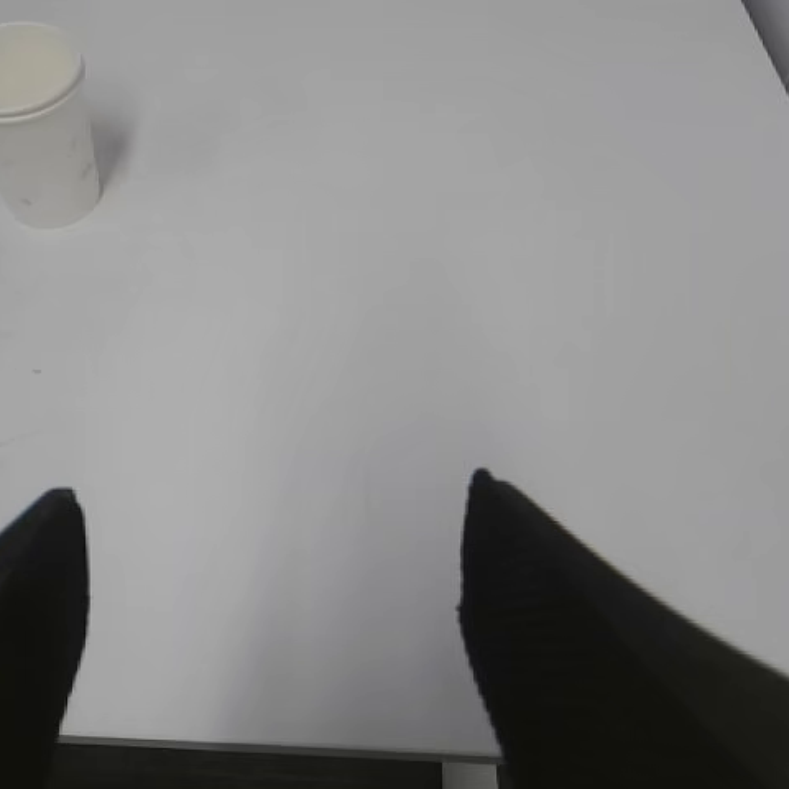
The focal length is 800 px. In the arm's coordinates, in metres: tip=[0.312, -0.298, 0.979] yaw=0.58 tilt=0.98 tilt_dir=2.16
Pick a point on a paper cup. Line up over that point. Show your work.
Paper cup: pixel (27, 124)
Going straight down, the gripper lands at: (275, 735)
Offset right in the image ≈ -0.117 m
Offset up in the image ≈ 0.265 m
Image right, in the arm's axes = (cos(yaw), sin(yaw)) = (cos(0.58), sin(0.58)) = (0.836, 0.548)
Image up, in the arm's axes = (-sin(yaw), cos(yaw)) = (-0.548, 0.836)
Move = offset right · image right + offset up · image up = -0.117 · (0.836, 0.548) + 0.265 · (-0.548, 0.836) = (-0.243, 0.157) m
New position = tip + move = (0.312, -0.298) + (-0.243, 0.157) = (0.069, -0.141) m
Distance to move = √((-0.243)² + 0.157²) = 0.289 m
Already lined up (within 0.02 m)? 0.289 ≥ 0.02, so no
